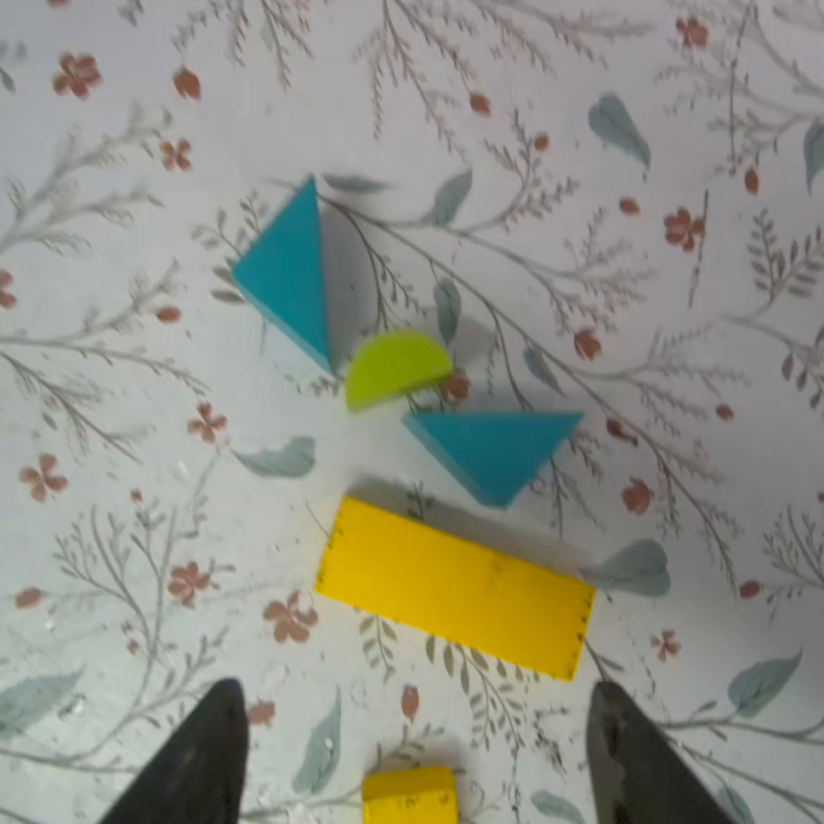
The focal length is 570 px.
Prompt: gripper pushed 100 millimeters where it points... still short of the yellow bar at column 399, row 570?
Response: no

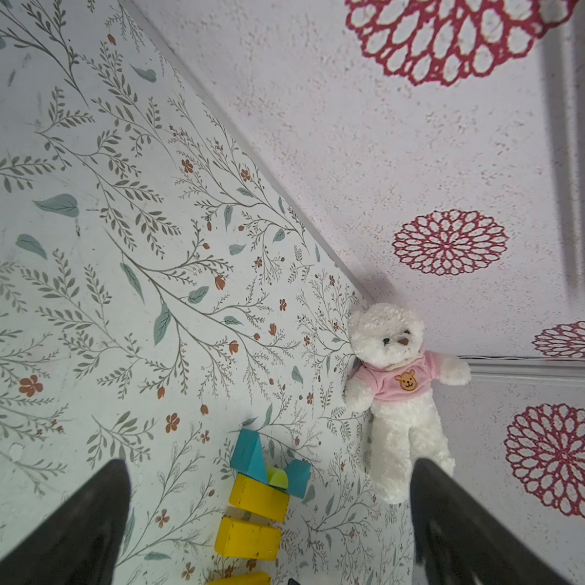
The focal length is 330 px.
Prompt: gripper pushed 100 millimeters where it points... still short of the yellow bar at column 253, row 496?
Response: yes

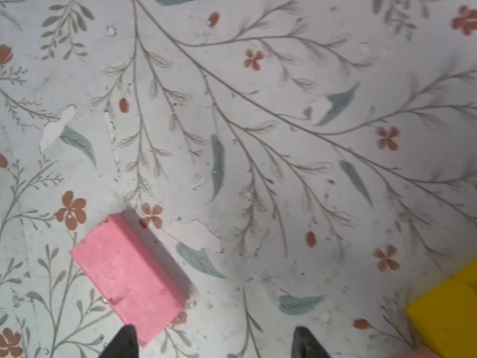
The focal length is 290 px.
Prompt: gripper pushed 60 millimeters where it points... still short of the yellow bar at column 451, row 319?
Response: no

